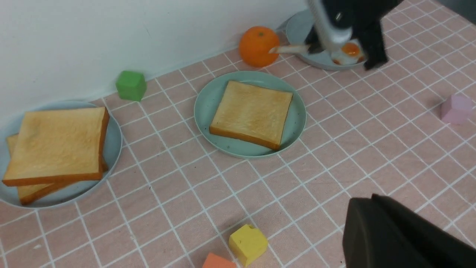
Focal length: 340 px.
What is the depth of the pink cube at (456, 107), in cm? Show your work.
Real size ≈ 5.2 cm
Edges: (453, 123), (459, 95)
Size in pixels = √((459 - 453)² + (123 - 95)²) = 29 px
Distance = focal length · real size / size in pixels = 340 · 5.2 / 29 = 61.0 cm
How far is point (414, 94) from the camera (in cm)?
66.0
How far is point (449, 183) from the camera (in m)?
0.53
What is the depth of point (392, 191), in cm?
51.8
